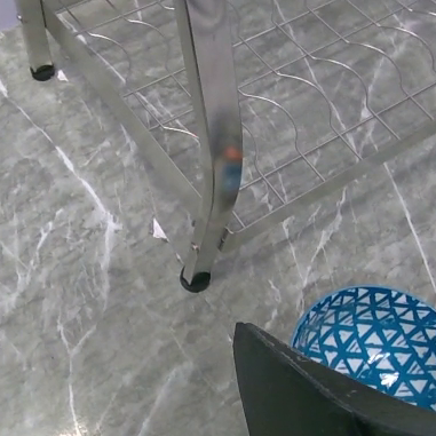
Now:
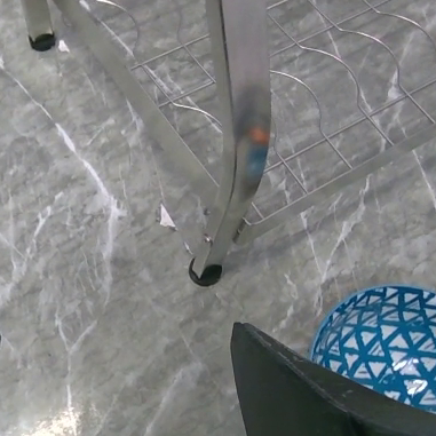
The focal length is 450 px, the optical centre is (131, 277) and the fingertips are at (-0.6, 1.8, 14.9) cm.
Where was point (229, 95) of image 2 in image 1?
[205, 120]
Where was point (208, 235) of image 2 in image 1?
[195, 243]
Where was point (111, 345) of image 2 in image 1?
[109, 347]
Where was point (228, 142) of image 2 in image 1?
[206, 160]
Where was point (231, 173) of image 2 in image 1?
[211, 188]
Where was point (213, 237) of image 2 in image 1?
[199, 245]
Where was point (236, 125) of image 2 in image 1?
[212, 145]
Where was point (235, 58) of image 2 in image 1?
[207, 88]
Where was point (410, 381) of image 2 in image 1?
[385, 375]
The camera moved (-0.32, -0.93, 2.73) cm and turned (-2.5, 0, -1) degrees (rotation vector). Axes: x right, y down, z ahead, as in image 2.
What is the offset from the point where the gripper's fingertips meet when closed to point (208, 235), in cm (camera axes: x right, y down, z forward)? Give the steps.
Same point in image 1: (195, 243)
Lens distortion: small
With the camera's turn undone = (195, 243) rotated by (2.5, 0, 1) degrees = (196, 224)
Parallax in x = 196 - 208 = -12 px
Pixels from centre = 196 - 131 = 65 px
Depth = (focal length × move right - pixels from centre × move ahead) / parallax = (450 × (-0.32) - 65 × 2.73) / (-12) = (-144 - 177.45) / (-12) = -321.45 / (-12) = 26.8 cm
Right of the camera = (x - centre x) × depth / focal length = (208 - 131) × 26.8 / 450 = 4.6 cm
Down from the camera = (y - centre y) × depth / focal length = (235 - 277) × 26.8 / 450 = -2.5 cm
Offset = (right, down, depth) - fingertips = (4.6, -2.5, 26.8) - (-0.6, 1.8, 14.9) = (5.2, -4.3, 11.9) cm
Would the fingertips close on that exact spot? no
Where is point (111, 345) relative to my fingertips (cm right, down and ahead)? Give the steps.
Same point in image 1: (109, 347)
Lens distortion: small
With the camera's turn undone = (109, 347) rotated by (2.5, 0, 1) degrees = (108, 327)
Parallax in y = 327 - 345 = -18 px
Pixels from centre = 327 - 277 = 50 px
Depth = (focal length × move down - pixels from centre × move ahead) / parallax = (450 × (-0.93) - 50 × 2.73) / (-18) = (-418.5 - 136.5) / (-18) = -555 / (-18) = 30.8 cm
Right of the camera = (x - centre x) × depth / focal length = (111 - 131) × 30.8 / 450 = -1.4 cm
Down from the camera = (y - centre y) × depth / focal length = (345 - 277) × 30.8 / 450 = 4.7 cm
Offset = (right, down, depth) - fingertips = (-1.4, 4.7, 30.8) - (-0.6, 1.8, 14.9) = (-0.8, 2.9, 15.9) cm
Would the fingertips close on that exact spot? no
